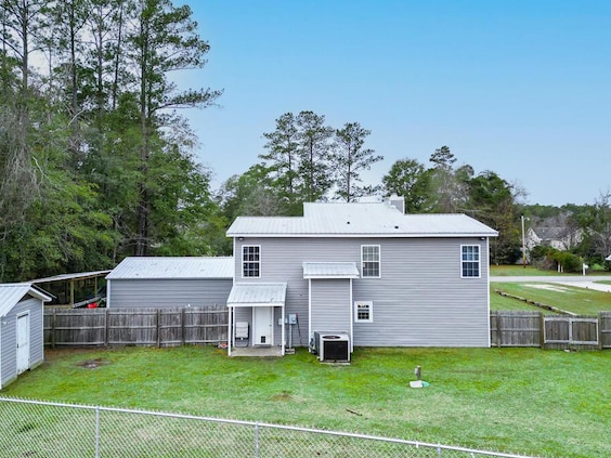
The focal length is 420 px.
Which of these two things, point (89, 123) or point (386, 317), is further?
point (89, 123)

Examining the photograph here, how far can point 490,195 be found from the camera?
53.2 metres

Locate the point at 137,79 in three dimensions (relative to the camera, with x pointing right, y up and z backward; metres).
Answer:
(-11.09, 9.85, -27.06)

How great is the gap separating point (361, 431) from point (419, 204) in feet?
139

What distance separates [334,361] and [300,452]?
20.7ft

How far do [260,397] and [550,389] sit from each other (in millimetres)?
7291

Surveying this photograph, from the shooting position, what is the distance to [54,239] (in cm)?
1751

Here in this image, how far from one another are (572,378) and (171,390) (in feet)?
35.1

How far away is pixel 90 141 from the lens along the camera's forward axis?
23242 millimetres

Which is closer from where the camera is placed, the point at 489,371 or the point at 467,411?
the point at 467,411

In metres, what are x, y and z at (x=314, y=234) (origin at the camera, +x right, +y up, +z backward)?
(0.34, -0.20, -15.46)

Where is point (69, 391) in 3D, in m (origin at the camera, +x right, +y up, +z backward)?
(-5.92, -4.08, -10.44)

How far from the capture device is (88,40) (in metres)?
25.9

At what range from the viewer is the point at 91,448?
7006mm

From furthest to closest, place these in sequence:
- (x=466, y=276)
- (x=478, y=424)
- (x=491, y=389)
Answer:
(x=466, y=276)
(x=491, y=389)
(x=478, y=424)

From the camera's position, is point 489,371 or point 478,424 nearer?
point 478,424

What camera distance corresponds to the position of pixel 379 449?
7047mm

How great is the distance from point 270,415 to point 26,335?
8.23 meters

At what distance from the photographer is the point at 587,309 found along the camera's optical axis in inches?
836

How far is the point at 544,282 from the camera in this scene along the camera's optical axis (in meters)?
34.2

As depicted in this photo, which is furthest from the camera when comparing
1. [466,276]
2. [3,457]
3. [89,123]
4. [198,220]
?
[198,220]

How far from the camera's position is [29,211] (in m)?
16.4

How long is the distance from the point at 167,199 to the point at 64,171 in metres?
7.97
